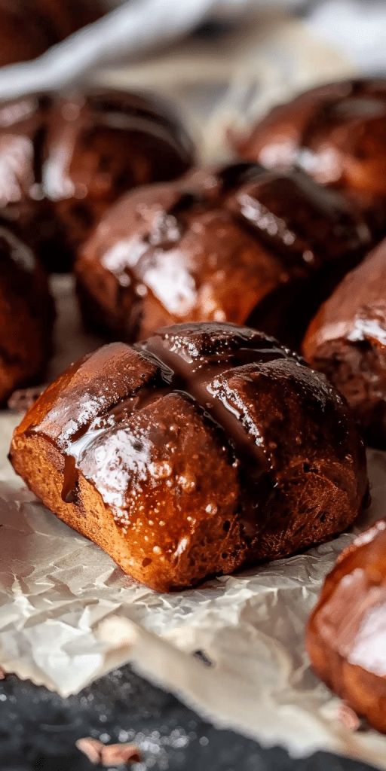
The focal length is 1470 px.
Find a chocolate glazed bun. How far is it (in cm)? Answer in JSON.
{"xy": [195, 453], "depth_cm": 35.6}
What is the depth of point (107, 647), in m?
0.343
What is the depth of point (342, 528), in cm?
38.1
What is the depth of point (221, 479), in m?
0.355
